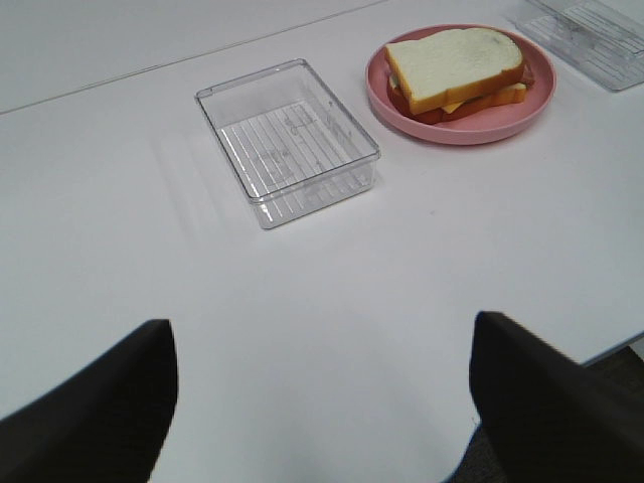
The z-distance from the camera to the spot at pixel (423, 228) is 46.1 cm.
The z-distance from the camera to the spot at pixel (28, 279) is 45.7 cm.
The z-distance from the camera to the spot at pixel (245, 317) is 41.3 cm.
